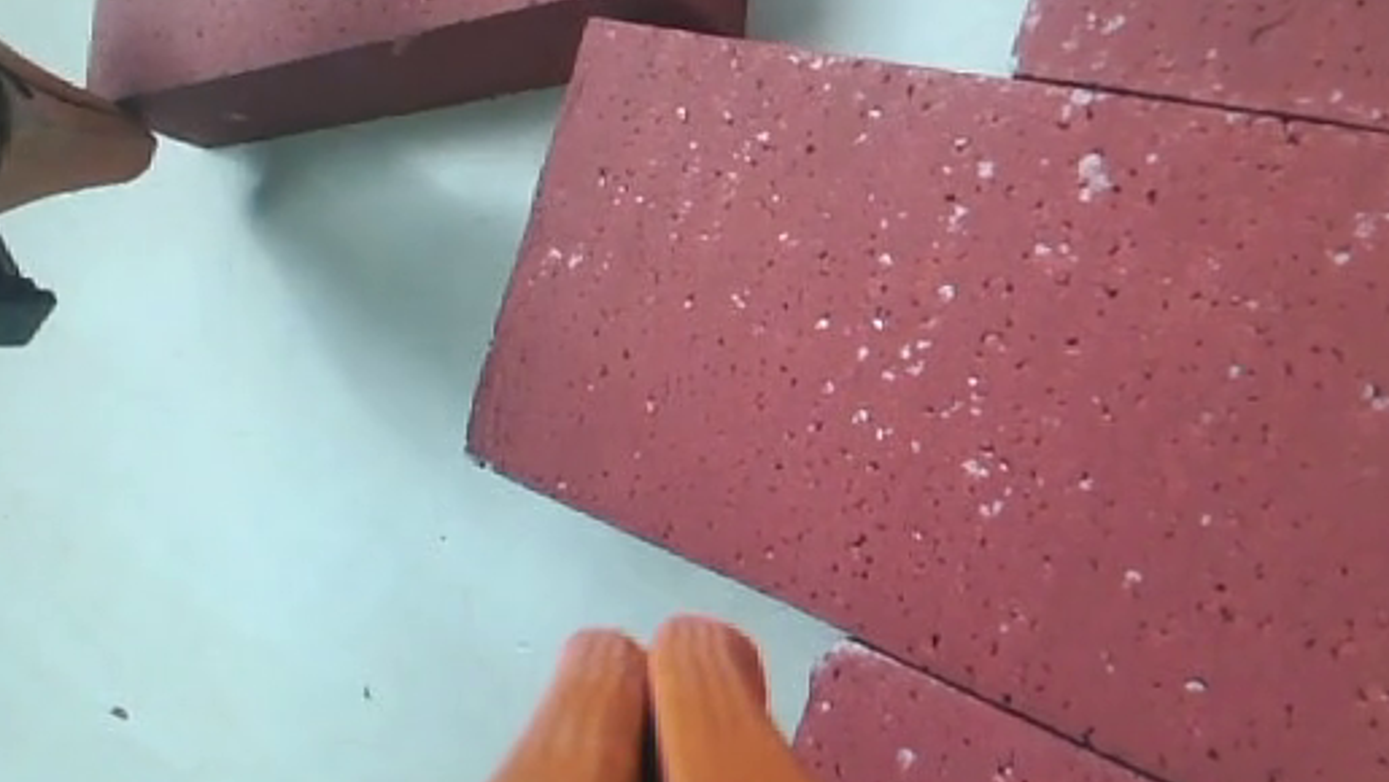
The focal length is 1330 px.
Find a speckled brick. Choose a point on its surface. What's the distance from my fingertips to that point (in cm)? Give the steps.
Where the fingertips would meet: pixel (653, 725), depth ~ 12.0 cm
Speckled brick: pixel (1115, 403), depth ~ 24.8 cm
Forward = object depth - fingertip depth = 24.8 - 12.0 = 12.8 cm
Right of the fingertips ~ 8.5 cm
Down from the fingertips ~ -2.6 cm
Straight-line distance = sqrt(forward**2 + right**2 + down**2) = sqrt(12.8**2 + 8.5**2 + (-2.6)**2) = 15.6 cm
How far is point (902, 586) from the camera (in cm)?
26.5
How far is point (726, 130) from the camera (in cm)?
30.5
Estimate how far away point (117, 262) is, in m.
0.520
